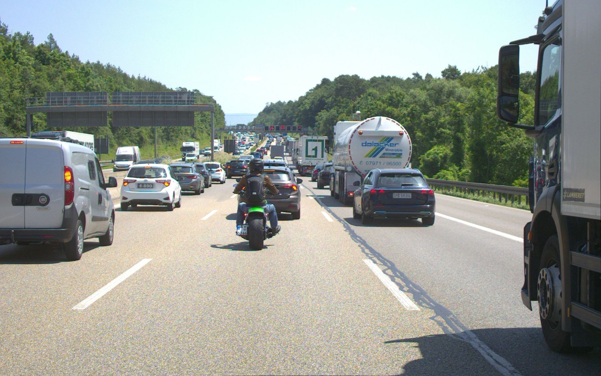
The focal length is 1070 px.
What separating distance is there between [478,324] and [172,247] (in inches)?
381

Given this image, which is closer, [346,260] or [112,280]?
[112,280]

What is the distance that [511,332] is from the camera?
9875 mm

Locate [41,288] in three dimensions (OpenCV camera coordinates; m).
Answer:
(-3.13, 1.26, 13.06)

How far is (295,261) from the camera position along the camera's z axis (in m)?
17.0

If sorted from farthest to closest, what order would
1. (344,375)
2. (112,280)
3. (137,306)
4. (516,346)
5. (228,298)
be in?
(112,280) > (228,298) > (137,306) > (516,346) > (344,375)

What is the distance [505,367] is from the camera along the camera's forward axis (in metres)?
8.22

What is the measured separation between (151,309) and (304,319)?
1731 mm

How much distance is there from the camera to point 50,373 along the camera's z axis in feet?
25.5

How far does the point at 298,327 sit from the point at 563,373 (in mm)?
2878

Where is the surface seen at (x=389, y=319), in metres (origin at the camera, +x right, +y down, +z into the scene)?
(0.91, 1.34, 10.68)

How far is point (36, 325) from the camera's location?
10.1 m

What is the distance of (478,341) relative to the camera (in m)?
9.39

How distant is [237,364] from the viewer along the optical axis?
820cm

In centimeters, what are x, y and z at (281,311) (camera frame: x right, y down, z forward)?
(-18, 131, 1110)

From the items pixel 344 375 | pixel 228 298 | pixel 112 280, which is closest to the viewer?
pixel 344 375

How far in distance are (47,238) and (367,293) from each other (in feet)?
17.7

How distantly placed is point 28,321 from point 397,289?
4799 millimetres

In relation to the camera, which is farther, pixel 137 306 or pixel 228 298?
pixel 228 298

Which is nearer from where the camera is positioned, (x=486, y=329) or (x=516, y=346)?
(x=516, y=346)

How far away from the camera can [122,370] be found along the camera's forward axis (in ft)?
26.1

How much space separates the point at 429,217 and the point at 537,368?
773 inches

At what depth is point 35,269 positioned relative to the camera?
599 inches
